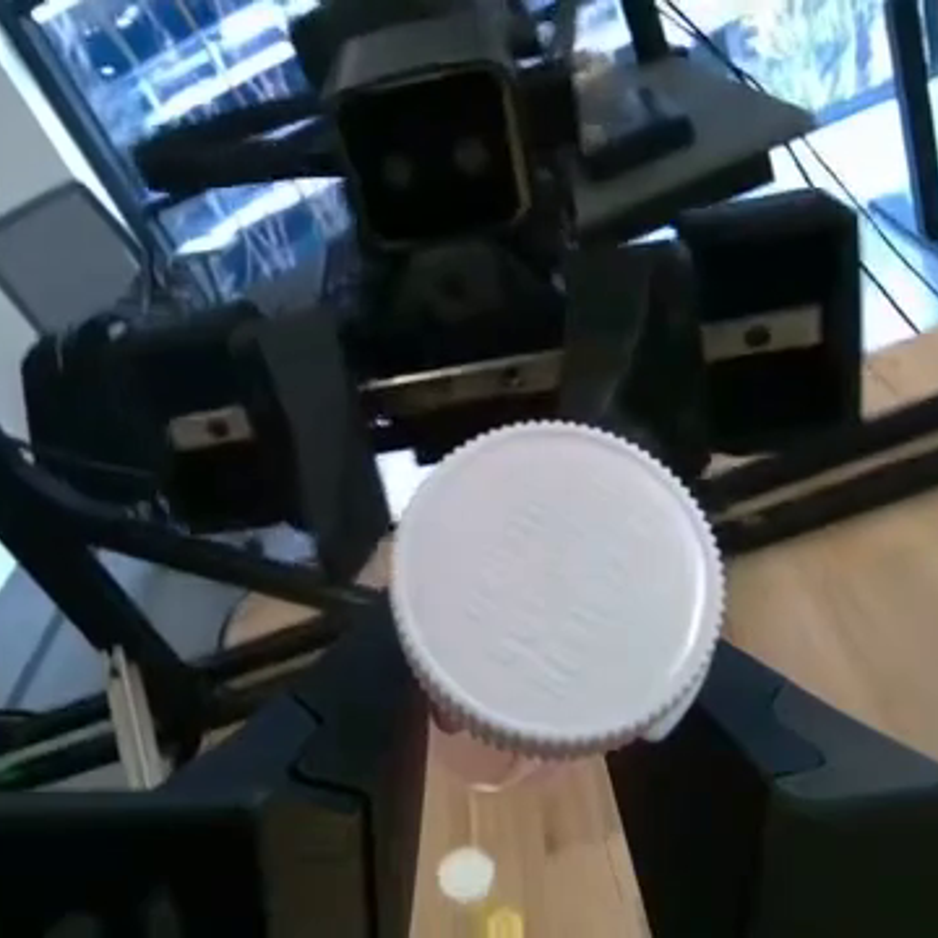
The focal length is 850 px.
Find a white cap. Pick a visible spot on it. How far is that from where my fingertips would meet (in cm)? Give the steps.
Where the fingertips would meet: at (518, 612), depth ≈ 10.9 cm
White cap: at (556, 564), depth ≈ 6.9 cm
Ahead = object depth - fingertip depth = 6.9 - 10.9 = -4.0 cm
Right of the fingertips ≈ -0.1 cm
Down from the fingertips ≈ -1.1 cm
Straight-line distance = sqrt(ahead^2 + right^2 + down^2) = sqrt((-4.0)^2 + (-0.1)^2 + (-1.1)^2) = 4.1 cm
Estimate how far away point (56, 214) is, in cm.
256.8
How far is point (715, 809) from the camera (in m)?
0.066
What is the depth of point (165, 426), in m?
0.212
